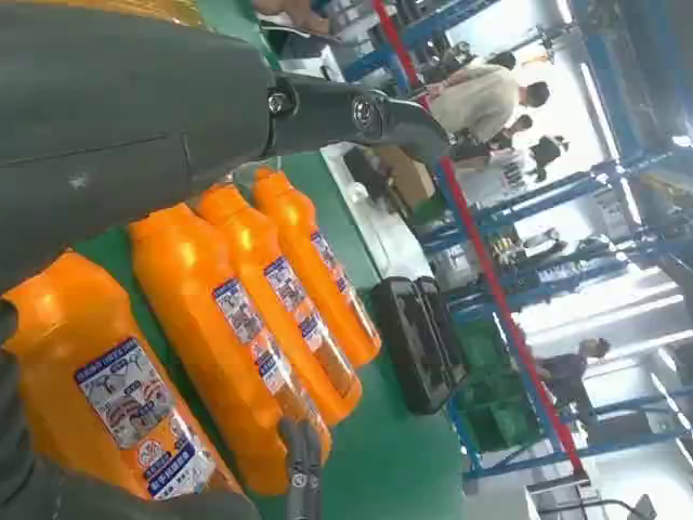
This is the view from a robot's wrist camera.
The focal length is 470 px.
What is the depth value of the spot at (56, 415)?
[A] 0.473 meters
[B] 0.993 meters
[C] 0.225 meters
C
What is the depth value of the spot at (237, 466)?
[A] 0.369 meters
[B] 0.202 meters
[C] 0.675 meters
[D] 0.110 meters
A
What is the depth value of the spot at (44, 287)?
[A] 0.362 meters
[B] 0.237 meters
B
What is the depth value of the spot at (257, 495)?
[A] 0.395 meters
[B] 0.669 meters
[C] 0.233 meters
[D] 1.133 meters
A
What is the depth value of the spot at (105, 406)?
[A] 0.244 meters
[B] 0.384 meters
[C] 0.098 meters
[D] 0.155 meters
A
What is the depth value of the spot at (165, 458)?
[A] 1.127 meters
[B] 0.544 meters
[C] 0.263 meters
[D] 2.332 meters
C
